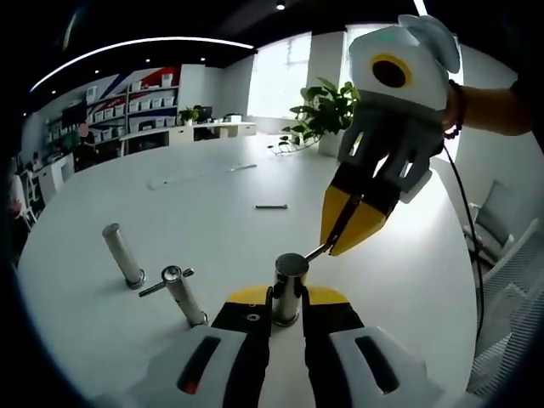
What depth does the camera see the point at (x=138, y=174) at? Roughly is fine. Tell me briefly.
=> 385 mm.
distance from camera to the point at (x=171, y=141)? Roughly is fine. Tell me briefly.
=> 2235 mm from the camera.
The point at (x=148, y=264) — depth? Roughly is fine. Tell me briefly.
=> I'd estimate 151 mm.
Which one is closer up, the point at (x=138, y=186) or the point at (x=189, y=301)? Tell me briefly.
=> The point at (x=189, y=301) is the nearer one.
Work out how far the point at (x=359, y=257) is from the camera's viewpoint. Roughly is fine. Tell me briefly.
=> Estimated at 205 mm.
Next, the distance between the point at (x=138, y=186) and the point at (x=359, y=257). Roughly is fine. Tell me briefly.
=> I'd say 461 mm.
